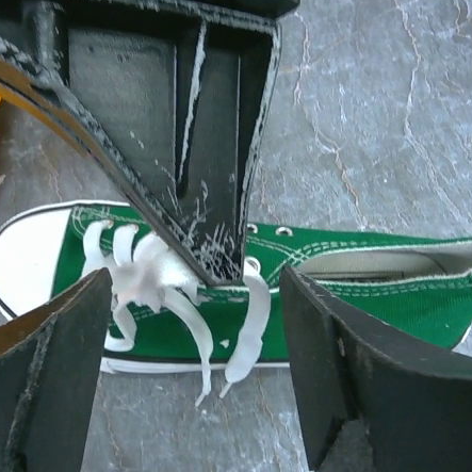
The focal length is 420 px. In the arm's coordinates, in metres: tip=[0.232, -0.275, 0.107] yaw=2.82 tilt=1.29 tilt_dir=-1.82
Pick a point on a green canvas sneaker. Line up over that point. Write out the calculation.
Green canvas sneaker: pixel (424, 286)
Spot straight below the gripper: (195, 278)
Gap right in the picture ≈ 0.084 m
Gap up in the picture ≈ 0.001 m
Picture right, in the arm's axes = (cos(yaw), sin(yaw)) = (cos(2.82), sin(2.82)) = (-0.949, 0.316)
Picture up, in the arm's axes = (-sin(yaw), cos(yaw)) = (-0.316, -0.949)
Move = gap right × picture right + gap up × picture up = 0.084 × (-0.949, 0.316) + 0.001 × (-0.316, -0.949) = (-0.080, 0.026) m
Goal = tip + move = (0.232, -0.275) + (-0.080, 0.026) = (0.152, -0.249) m
Distance to move = √((-0.080)² + 0.026²) = 0.084 m
Lined up already (within 0.02 m)? 0.084 ≥ 0.02, so no
